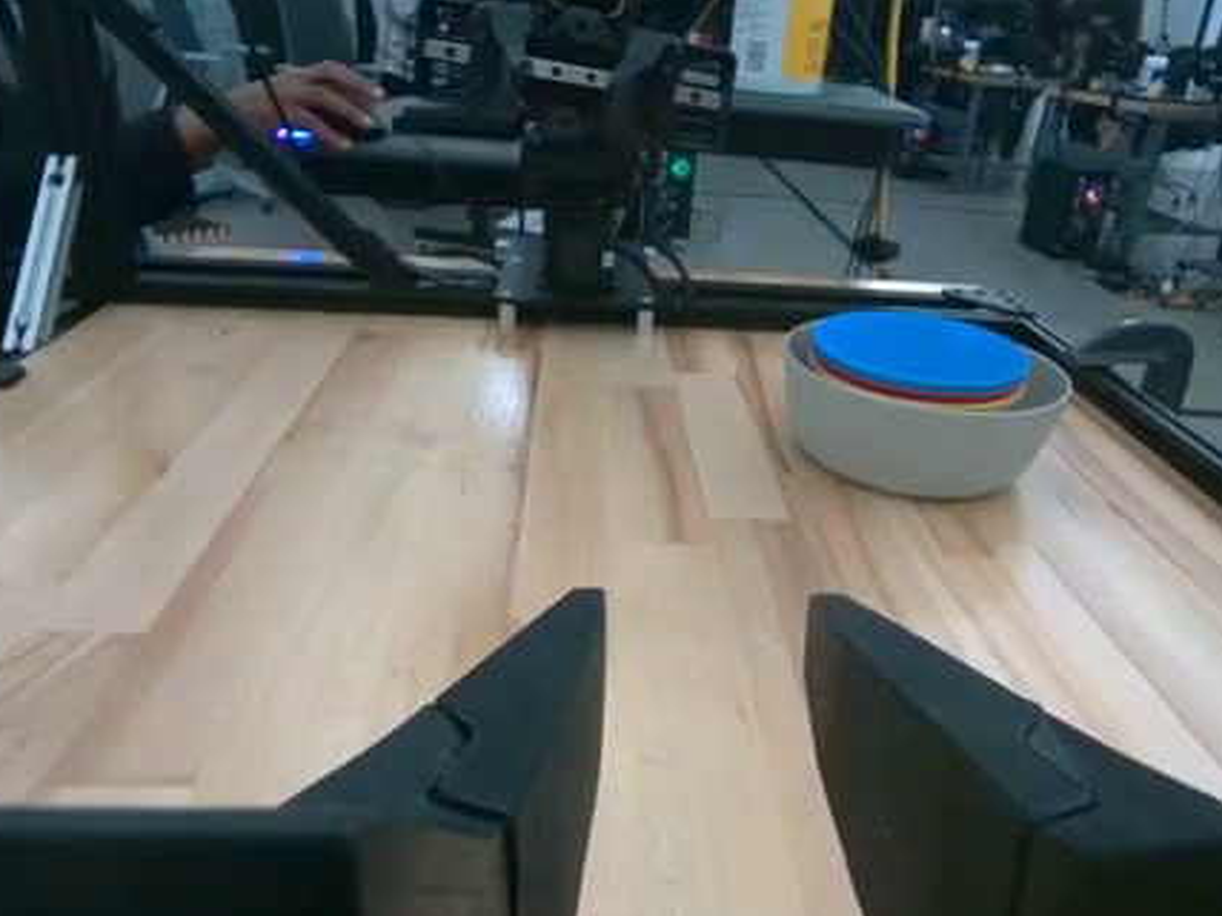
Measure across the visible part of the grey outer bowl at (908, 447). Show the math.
Real size ≈ 13.8 cm
Edges: (787, 404), (1049, 432)
Size in pixels = sqrt((1049 - 787)^2 + (432 - 404)^2) = 263 px
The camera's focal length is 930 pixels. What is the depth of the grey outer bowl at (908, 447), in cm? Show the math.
Distance from the camera = focal length * real size / size in pixels = 930 * 13.8 / 263 = 48.8 cm
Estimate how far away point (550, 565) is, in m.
0.42
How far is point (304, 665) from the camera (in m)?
0.35
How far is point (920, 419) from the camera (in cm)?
47.1
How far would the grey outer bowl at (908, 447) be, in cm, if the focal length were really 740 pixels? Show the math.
Distance from the camera = focal length * real size / size in pixels = 740 * 13.8 / 263 = 38.8 cm
